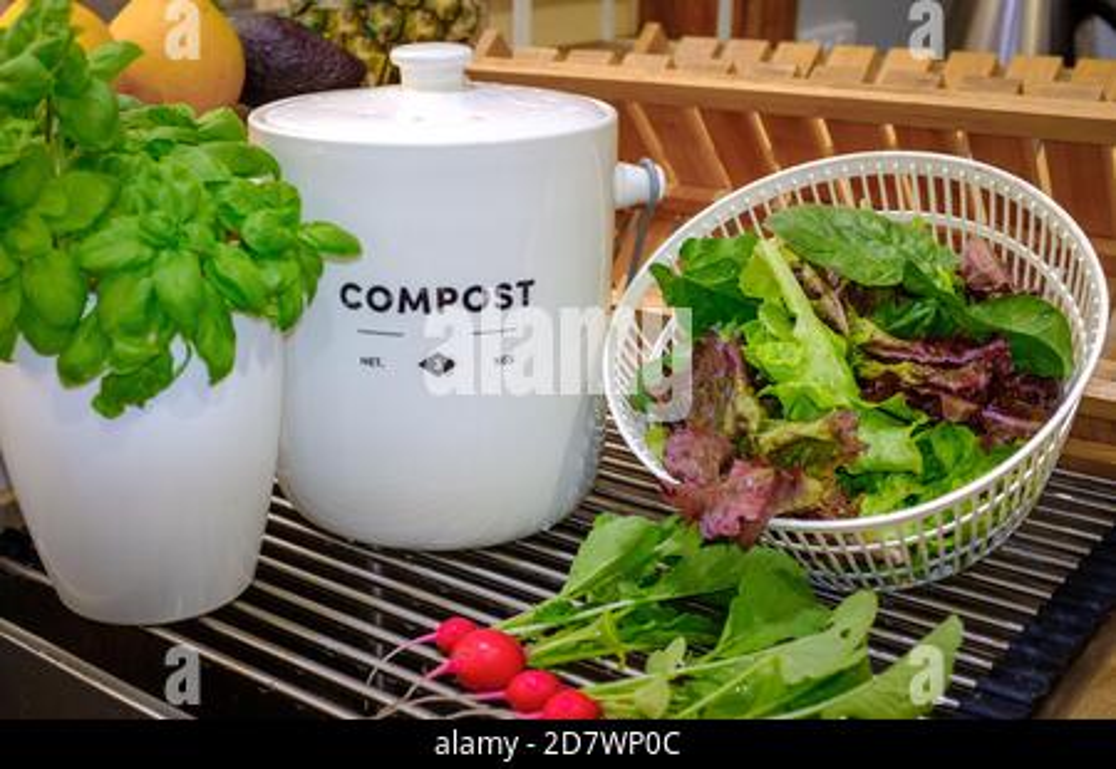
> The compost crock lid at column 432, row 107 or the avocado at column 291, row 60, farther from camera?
avocado
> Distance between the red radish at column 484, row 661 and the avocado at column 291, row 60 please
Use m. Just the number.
0.433
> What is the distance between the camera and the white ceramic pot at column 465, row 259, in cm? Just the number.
90.5
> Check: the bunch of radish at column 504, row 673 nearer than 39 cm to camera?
no
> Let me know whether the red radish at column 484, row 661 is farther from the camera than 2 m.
no
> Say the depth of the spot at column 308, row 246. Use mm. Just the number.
863
